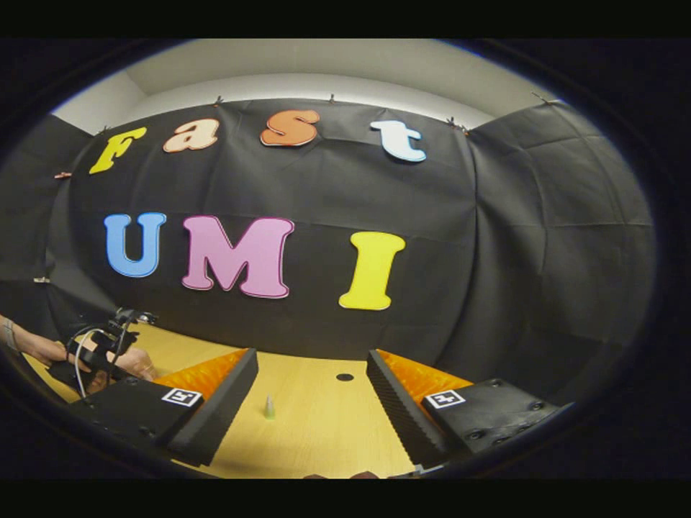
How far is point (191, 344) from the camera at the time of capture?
0.63 meters

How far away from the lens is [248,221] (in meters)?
0.61

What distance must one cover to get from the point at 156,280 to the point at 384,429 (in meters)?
0.95

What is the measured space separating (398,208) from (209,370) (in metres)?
0.67

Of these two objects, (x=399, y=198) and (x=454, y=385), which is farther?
(x=399, y=198)

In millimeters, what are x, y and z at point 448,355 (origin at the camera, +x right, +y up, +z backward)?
(451, -432, -733)

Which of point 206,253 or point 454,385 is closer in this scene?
point 454,385

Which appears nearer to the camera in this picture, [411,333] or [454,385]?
[454,385]

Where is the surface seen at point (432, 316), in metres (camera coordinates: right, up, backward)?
(0.319, -0.224, -0.709)

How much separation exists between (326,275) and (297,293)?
0.352 feet

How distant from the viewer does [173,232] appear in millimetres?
575

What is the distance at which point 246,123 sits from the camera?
0.58m

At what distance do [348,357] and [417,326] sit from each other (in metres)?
0.27

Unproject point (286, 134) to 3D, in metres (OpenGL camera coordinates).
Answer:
(-0.178, 0.493, -0.605)

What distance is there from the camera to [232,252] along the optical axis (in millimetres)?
608

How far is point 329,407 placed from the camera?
18.09 inches

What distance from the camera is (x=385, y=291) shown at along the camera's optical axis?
0.68 meters

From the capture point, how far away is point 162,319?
60.7 centimetres

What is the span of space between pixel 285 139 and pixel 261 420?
94.6cm

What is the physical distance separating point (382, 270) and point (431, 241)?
8.09 inches

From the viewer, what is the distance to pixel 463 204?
0.69m
